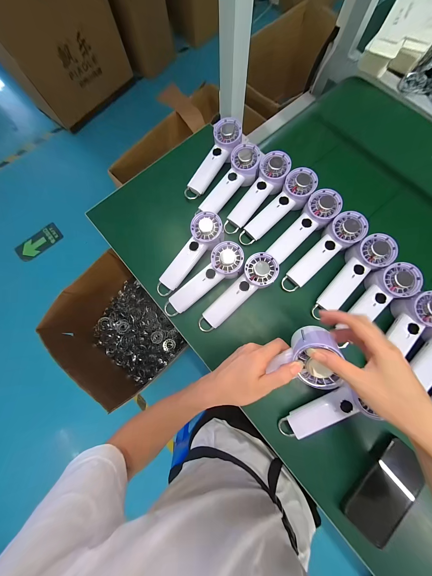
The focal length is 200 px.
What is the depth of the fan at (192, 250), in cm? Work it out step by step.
Edge pixels: (212, 212), (165, 296)
True size ≈ 20.5 cm
Size in pixels = √((212 - 165)² + (296 - 212)²) = 96 px
Distance = focal length · true size / size in pixels = 200 · 20.5 / 96 = 42.7 cm
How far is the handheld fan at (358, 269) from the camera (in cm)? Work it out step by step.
Edge pixels: (311, 313), (395, 241)
True size ≈ 22.6 cm
Size in pixels = √((395 - 311)² + (313 - 241)²) = 111 px
Distance = focal length · true size / size in pixels = 200 · 22.6 / 111 = 40.7 cm
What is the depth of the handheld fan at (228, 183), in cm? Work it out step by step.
Edge pixels: (256, 145), (214, 213)
True size ≈ 18.1 cm
Size in pixels = √((256 - 214)² + (213 - 145)²) = 80 px
Distance = focal length · true size / size in pixels = 200 · 18.1 / 80 = 45.3 cm
